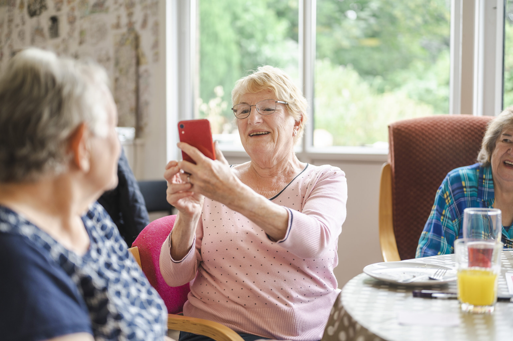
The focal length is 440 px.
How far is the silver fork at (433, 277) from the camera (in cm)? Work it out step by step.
Edges: (402, 283), (446, 269)
Physical size ≈ 11.1 cm
Size in the image = sqrt((446 - 402)^2 + (283 - 269)^2) = 46 px
Distance from the camera = focal length * physical size / size in the image = 440 * 11.1 / 46 = 106.2 cm
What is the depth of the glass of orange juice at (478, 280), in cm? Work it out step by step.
Edges: (478, 240), (472, 312)
Physical size ≈ 14.4 cm
Size in the image = sqrt((478 - 472)^2 + (312 - 240)^2) = 72 px
Distance from the camera = focal length * physical size / size in the image = 440 * 14.4 / 72 = 88.0 cm
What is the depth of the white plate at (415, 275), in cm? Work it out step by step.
Edges: (363, 271), (456, 276)
Physical size ≈ 23.1 cm
Size in the image = sqrt((456 - 363)^2 + (276 - 271)^2) = 93 px
Distance from the camera = focal length * physical size / size in the image = 440 * 23.1 / 93 = 109.3 cm
